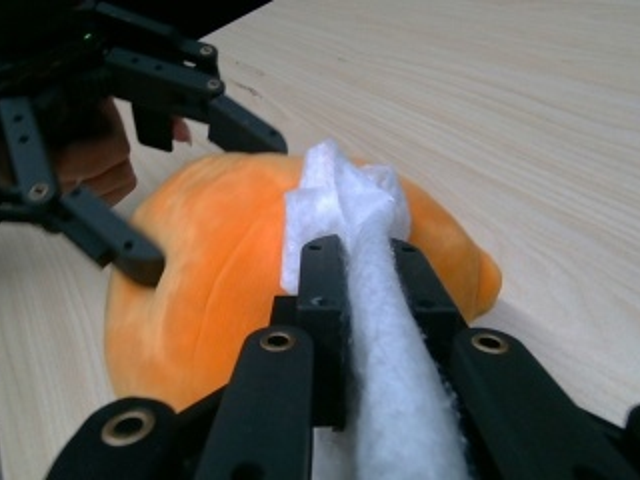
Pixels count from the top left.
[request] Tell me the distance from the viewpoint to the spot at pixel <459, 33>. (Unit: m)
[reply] 0.383 m.
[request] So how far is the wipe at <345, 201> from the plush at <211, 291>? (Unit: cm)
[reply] 4.1 cm.
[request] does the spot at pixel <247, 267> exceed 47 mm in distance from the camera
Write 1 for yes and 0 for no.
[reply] 1
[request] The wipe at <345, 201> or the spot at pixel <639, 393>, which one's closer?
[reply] The wipe at <345, 201>.
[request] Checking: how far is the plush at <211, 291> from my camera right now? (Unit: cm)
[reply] 10.3 cm.
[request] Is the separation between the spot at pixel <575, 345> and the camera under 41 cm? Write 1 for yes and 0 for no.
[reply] 1
